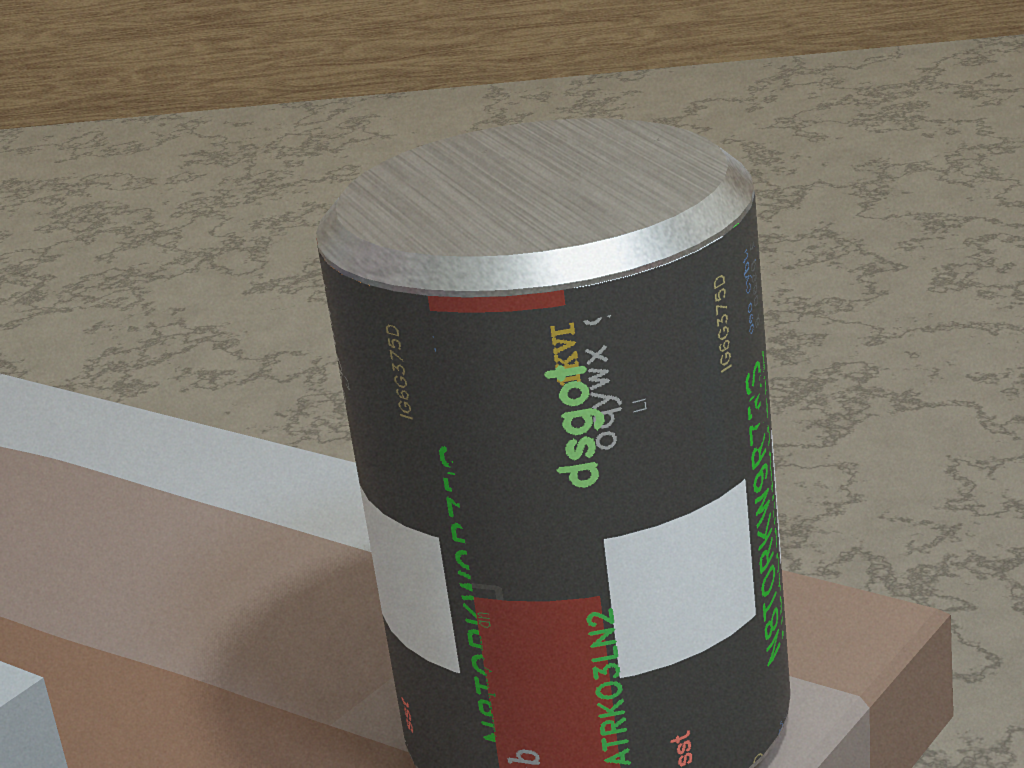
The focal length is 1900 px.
Q: From this vantage point, how far off is the can at (565, 445)? Tell me briefly.
A: Around 0.298m.
Q: How far does pixel (603, 362) sit from the can at (565, 445)? Tell me briefly.
A: Estimated: 0.015m.
Q: What depth does the camera see pixel (358, 315) at? Tell me briefly.
A: Roughly 0.305m from the viewpoint.
Q: What distance separates pixel (59, 406) from the camera? Tell me briefly.
A: Estimated at 0.530m.
